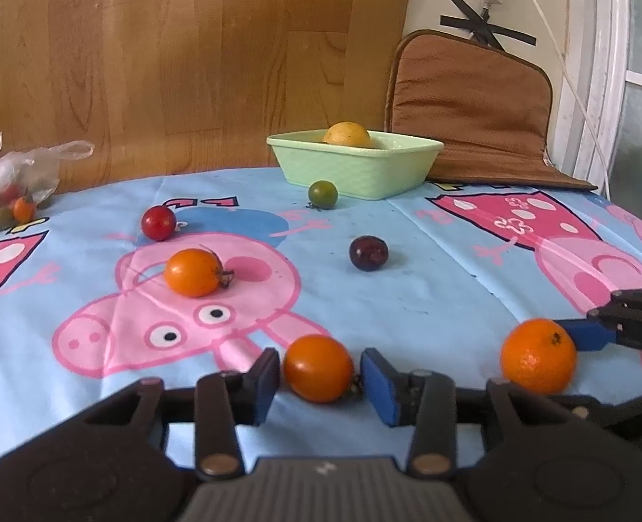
Operator: Tell me how far it is between point <147, 103> and point <324, 416>. (Unit: centimetres) Number only.
Robot: 48.1
Operator: depth check: point <324, 416> vs point <79, 110>, which is farther
Robot: point <79, 110>
Operator: Give an estimate of the distance between point <199, 129> and point <79, 110>. (Unit: centimetres) Number only.
Robot: 19.5
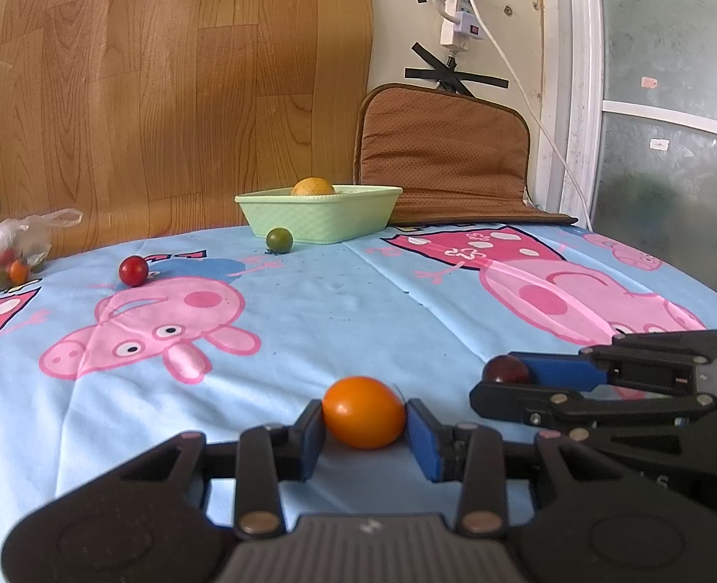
Operator: Tell me how far it is between point <354, 47> and point <275, 407>. (Unit: centimetres) Number only.
Robot: 55.3
Operator: depth check: point <319, 234> vs point <275, 407>, which is farther
Robot: point <319, 234>
Operator: Give an estimate of the distance between point <319, 234> and point <315, 137>. (Unit: centimetres) Number only.
Robot: 25.0
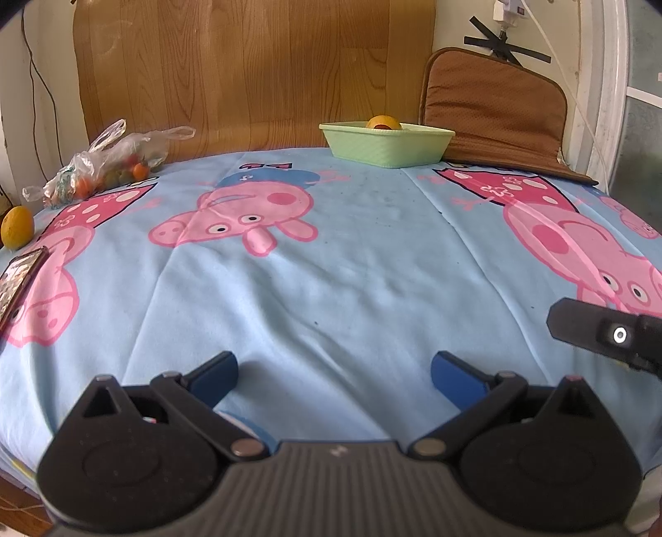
Operator: Tell me how far it is between point <113, 278> and point <341, 285>. (Unit: centimetres) Number only.
Robot: 18.3
Operator: depth check: point <413, 358> vs point <214, 60>, which is farther
Robot: point <214, 60>
Operator: Give an estimate of the distance between point <373, 342> and point <413, 358>. (Unit: centimetres) Number only.
Robot: 2.2
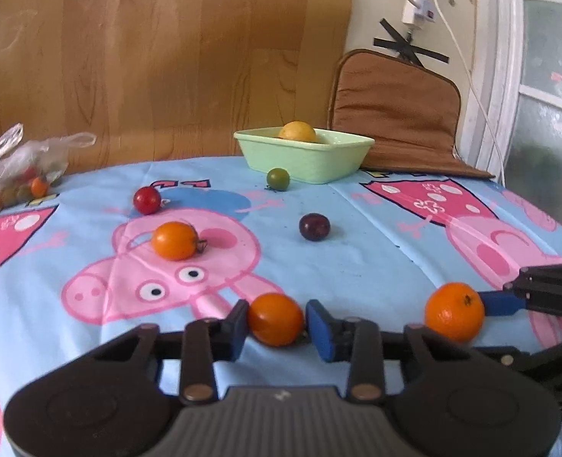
Operator: Tell me how far it is between point <432, 323> and point <63, 293>. (Unit: centimetres) Number only.
Robot: 25.1
Operator: depth check: point <472, 213> vs point <94, 212>, which is farther
Robot: point <472, 213>
Operator: Give an estimate of the distance between point <519, 229> and point <120, 251>. (Unit: centimetres) Number only.
Robot: 48.3
